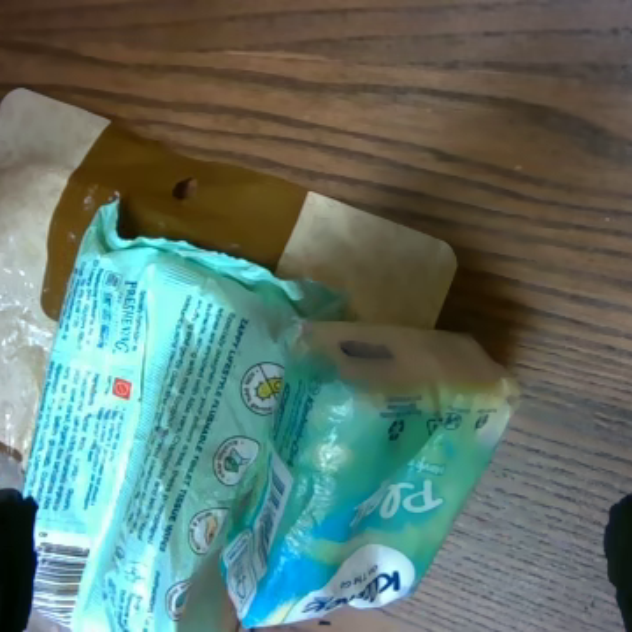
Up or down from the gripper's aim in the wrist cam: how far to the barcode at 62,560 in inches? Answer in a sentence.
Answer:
Jog 2.1 inches down.
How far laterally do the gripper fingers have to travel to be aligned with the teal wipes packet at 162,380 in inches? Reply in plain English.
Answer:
For the teal wipes packet at 162,380: 1.7 inches to the left.
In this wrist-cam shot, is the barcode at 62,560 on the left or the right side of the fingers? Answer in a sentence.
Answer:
The answer is left.
